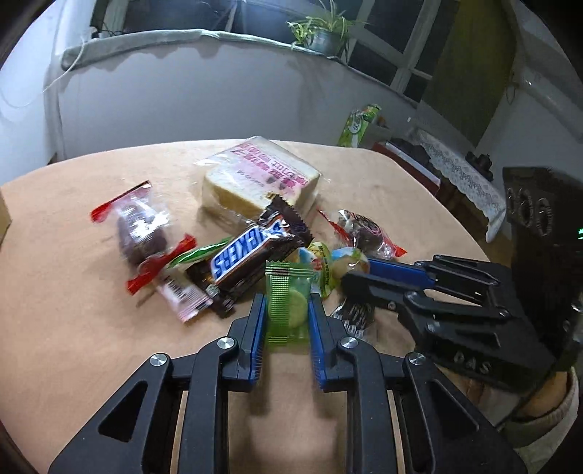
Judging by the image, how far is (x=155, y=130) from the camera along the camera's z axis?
0.534 m

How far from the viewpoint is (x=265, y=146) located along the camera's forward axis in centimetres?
21.6

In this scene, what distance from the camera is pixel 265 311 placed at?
0.107 metres

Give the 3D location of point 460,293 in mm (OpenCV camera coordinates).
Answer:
(126, 37, 124)

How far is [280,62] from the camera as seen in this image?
1.789 ft

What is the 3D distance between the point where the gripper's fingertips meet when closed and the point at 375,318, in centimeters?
7.5

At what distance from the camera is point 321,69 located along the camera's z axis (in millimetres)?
614

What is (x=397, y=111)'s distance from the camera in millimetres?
895

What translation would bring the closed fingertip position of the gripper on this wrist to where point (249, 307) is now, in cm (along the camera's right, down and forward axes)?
(-2.3, 0.7, 0.7)

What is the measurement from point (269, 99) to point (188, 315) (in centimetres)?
73.8

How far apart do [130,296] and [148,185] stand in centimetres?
8.5

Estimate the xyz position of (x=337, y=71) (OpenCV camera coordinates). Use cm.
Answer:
(18.7, -63.6, 63.7)

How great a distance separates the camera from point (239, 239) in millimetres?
139

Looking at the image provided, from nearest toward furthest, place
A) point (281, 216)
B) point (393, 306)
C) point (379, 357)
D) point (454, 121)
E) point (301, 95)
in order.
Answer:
1. point (379, 357)
2. point (393, 306)
3. point (281, 216)
4. point (301, 95)
5. point (454, 121)

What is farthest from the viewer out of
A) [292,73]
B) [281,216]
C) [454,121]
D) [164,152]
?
[454,121]

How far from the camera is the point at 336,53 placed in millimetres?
580

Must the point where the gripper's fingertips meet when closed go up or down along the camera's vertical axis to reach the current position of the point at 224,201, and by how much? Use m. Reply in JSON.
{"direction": "up", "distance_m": 0.067}

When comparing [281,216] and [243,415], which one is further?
[281,216]

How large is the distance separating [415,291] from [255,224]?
108mm

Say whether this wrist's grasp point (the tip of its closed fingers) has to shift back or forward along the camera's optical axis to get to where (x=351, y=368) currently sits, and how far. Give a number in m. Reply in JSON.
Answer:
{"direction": "back", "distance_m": 0.061}

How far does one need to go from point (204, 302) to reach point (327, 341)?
8.0 centimetres

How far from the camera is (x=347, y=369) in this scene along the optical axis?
69mm

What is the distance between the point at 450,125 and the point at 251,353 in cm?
163.7

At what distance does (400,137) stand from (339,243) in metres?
1.182

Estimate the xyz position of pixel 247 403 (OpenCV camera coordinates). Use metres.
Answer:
(-0.021, 0.085, 0.095)

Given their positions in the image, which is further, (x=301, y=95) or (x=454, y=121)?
(x=454, y=121)
